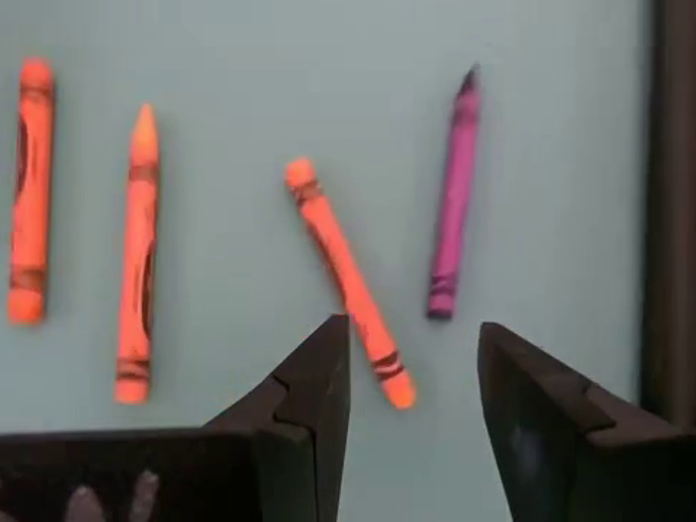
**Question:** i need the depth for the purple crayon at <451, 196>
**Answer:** 15.8 centimetres

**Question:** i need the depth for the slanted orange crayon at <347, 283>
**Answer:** 14.9 centimetres

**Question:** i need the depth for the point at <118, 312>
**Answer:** 14.4 centimetres

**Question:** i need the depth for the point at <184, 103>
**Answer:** 16.2 centimetres

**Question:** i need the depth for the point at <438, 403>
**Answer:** 14.6 centimetres

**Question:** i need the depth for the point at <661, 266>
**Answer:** 15.8 centimetres

